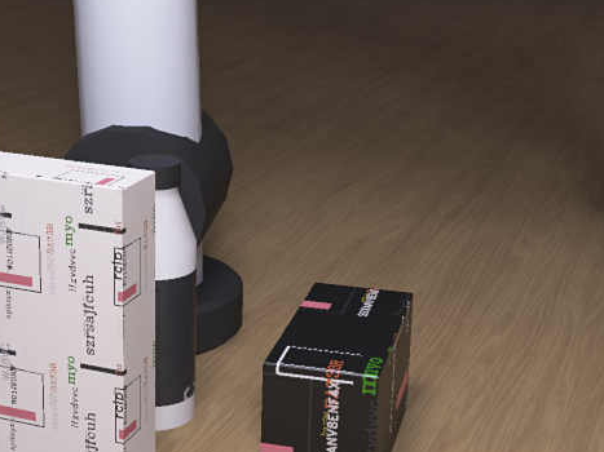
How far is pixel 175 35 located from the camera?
79.4 cm

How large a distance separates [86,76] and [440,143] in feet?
2.239

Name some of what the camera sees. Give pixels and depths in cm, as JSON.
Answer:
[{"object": "box", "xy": [335, 395], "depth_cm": 64.1}]

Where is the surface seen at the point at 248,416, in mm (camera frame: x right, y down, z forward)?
(-32, 113, 754)

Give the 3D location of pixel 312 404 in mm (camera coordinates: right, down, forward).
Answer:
(5, 91, 646)

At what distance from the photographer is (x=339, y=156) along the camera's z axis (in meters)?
1.351

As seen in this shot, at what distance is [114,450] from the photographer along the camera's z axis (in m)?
0.644

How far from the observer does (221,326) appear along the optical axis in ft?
2.763

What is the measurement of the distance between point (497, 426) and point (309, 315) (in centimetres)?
13.7

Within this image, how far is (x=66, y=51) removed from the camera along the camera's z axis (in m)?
1.927

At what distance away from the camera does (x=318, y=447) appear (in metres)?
0.652

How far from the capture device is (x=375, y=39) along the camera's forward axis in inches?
83.51

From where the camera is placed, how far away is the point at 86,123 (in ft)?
2.685
